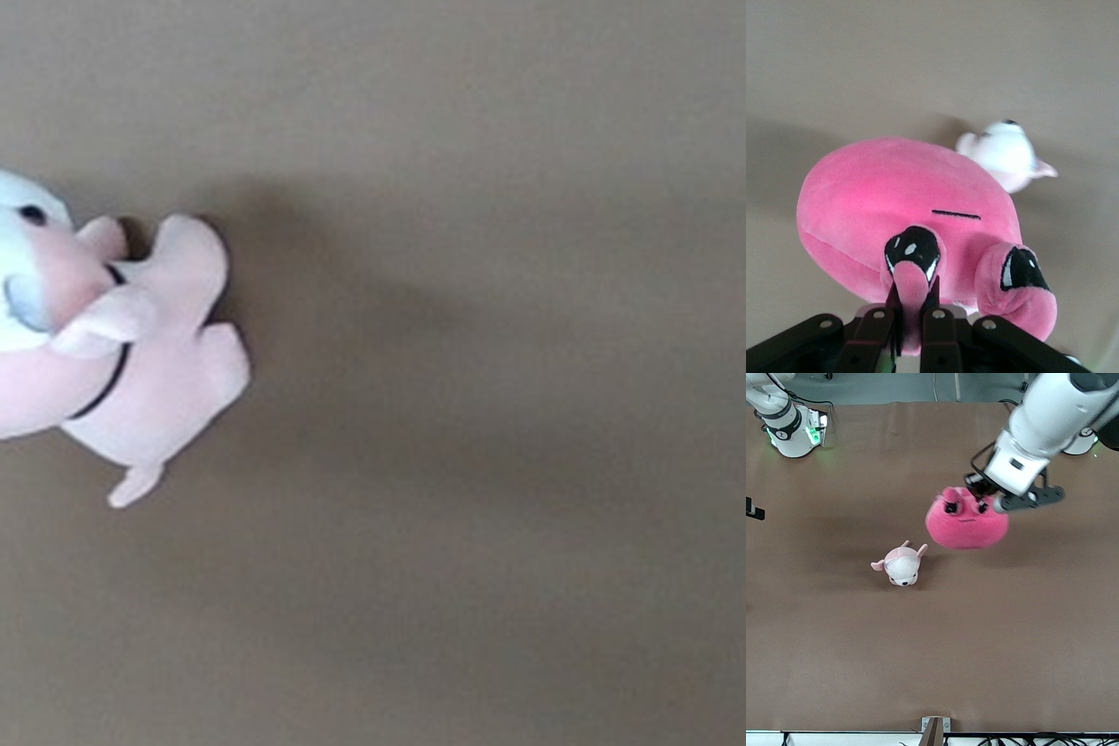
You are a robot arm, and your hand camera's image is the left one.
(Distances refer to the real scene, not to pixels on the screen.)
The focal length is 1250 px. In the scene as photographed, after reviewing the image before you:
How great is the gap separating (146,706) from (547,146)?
1.258ft

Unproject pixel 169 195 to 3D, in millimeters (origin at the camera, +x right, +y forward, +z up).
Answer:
(-101, 614, 87)

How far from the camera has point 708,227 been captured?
51.5cm

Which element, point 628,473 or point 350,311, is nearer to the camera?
point 628,473

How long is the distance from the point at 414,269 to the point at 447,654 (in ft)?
0.62

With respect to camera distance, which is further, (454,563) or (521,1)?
(454,563)

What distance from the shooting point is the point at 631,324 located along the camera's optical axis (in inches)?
21.14

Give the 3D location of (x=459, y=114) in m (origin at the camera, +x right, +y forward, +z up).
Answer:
(0.037, 0.546, 0.111)

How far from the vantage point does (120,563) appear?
68.0 cm

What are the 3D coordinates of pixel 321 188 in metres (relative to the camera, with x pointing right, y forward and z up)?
(-0.025, 0.581, 0.085)

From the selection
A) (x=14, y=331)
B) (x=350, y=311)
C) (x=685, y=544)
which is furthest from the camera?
(x=350, y=311)

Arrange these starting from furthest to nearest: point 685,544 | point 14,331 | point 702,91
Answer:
point 685,544 > point 702,91 > point 14,331

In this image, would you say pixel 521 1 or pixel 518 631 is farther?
pixel 518 631

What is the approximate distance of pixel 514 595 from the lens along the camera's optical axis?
58.8 cm

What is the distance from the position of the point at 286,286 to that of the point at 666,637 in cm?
23.8

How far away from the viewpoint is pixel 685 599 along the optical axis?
0.55 metres

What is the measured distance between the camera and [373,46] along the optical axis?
1.820 ft

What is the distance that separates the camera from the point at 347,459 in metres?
0.61

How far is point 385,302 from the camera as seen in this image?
0.58m

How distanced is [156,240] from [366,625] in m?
0.22

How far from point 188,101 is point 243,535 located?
0.719ft

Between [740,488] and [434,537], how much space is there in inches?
5.67

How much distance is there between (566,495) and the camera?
0.57 m
